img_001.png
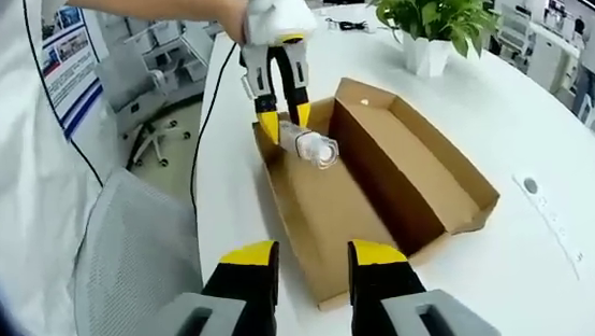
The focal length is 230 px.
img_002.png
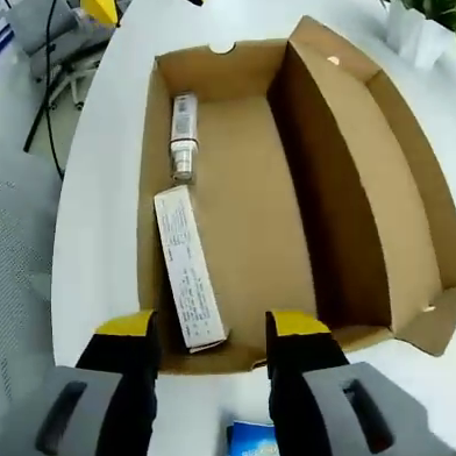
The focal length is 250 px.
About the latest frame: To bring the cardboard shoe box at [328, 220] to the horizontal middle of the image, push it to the left.
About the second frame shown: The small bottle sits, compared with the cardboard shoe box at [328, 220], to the left in the photo.
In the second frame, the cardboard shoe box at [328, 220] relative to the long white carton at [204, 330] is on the right.
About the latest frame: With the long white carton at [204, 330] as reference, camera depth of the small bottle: farther.
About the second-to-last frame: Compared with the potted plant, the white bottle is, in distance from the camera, closer.
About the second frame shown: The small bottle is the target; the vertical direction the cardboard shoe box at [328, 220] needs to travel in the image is up.
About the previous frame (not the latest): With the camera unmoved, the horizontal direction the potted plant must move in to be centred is left.
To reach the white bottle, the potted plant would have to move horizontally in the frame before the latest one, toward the left.
